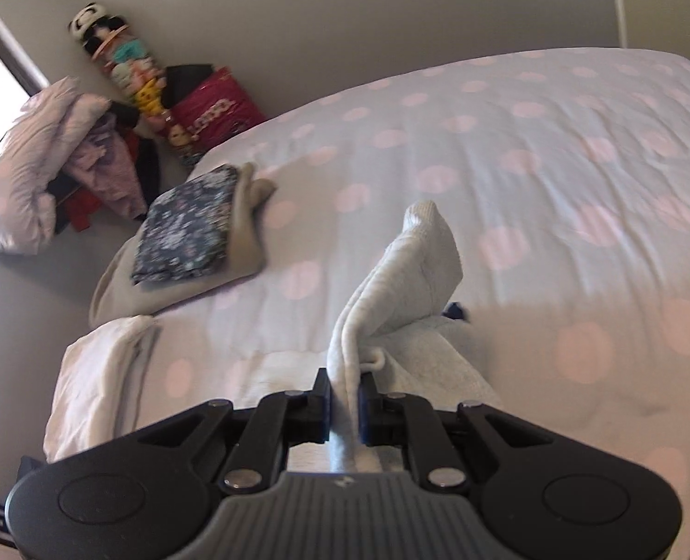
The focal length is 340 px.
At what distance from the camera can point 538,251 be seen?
1.310ft

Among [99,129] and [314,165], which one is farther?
[99,129]

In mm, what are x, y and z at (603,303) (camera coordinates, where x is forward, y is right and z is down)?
(323, 304, 24)

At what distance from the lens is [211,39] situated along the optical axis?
1.37m

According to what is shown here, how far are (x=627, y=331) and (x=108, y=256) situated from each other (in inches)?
73.00

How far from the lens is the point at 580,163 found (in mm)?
444

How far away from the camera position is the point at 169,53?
1.41 m

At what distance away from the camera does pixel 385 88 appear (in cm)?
83.2

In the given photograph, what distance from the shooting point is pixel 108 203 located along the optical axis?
4.196ft

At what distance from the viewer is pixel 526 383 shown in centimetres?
32.0

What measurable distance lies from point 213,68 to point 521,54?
1.38 m

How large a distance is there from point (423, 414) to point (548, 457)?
3.6cm

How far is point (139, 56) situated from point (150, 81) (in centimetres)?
17.6

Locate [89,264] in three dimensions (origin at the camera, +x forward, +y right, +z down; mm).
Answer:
(1297, -1193, -89)

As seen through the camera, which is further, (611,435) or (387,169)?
(387,169)

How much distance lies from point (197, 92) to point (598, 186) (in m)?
1.70

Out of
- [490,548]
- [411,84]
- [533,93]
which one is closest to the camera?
[490,548]

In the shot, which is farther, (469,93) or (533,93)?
(469,93)

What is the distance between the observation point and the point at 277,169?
0.77 m

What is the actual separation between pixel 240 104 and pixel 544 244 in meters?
1.64

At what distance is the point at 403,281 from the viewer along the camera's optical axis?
0.15 m

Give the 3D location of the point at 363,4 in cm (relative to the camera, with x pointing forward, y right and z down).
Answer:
(120.9, 8.1, -126.6)

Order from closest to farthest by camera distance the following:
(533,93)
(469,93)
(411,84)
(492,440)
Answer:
(492,440)
(533,93)
(469,93)
(411,84)
